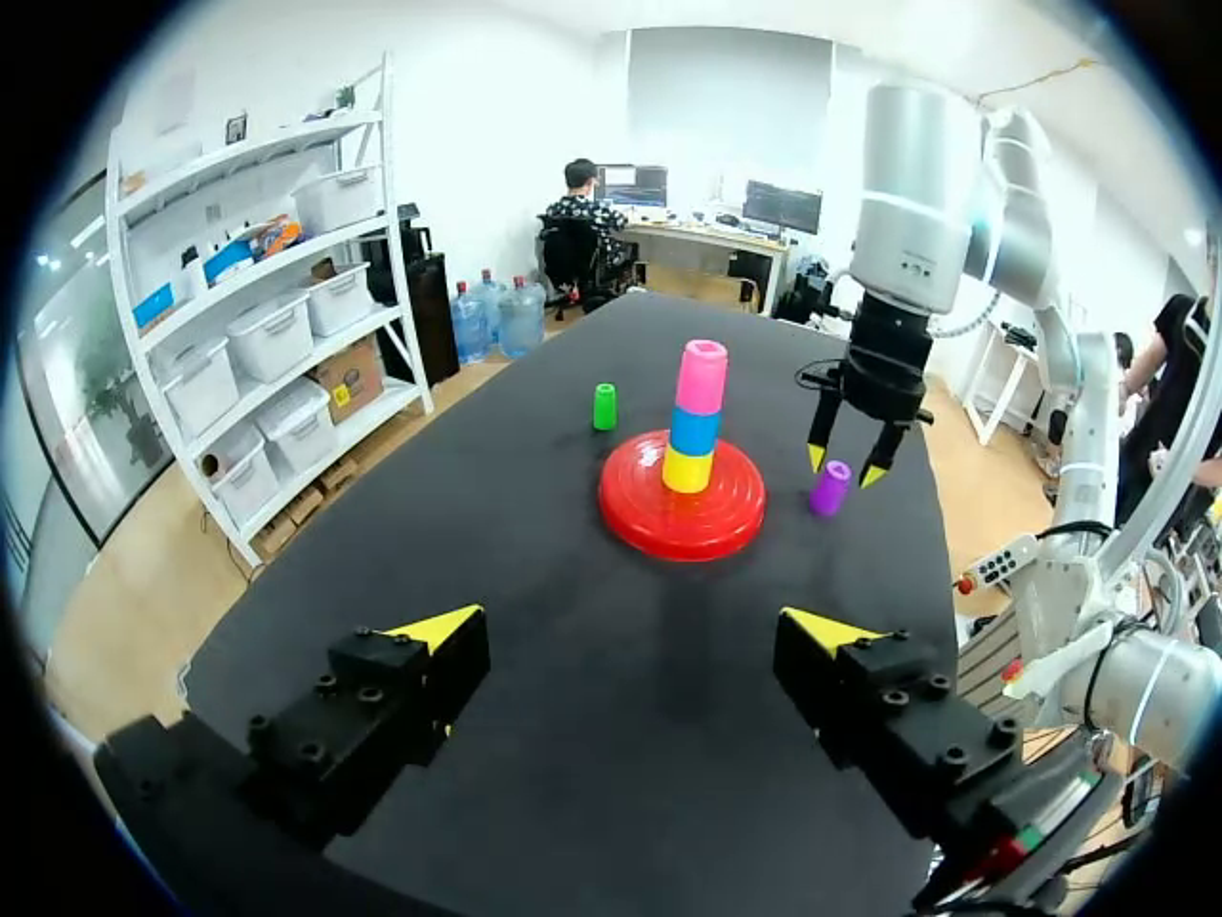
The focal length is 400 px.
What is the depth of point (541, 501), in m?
0.403
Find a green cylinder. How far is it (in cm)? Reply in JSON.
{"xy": [604, 392], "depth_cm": 47.5}
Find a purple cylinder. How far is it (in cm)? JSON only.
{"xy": [833, 486], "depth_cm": 37.8}
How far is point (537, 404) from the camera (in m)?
0.543
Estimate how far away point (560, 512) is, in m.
0.392
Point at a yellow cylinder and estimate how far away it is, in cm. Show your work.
Position in the image: (684, 472)
Edge pixels: (664, 467), (709, 475)
Size in pixels = √((709 − 664)² + (475 − 467)²) = 46 px
Real size ≈ 4.4 cm
Distance = focal length × real size ÷ size in pixels = 400 × 4.4 ÷ 46 = 38.3 cm
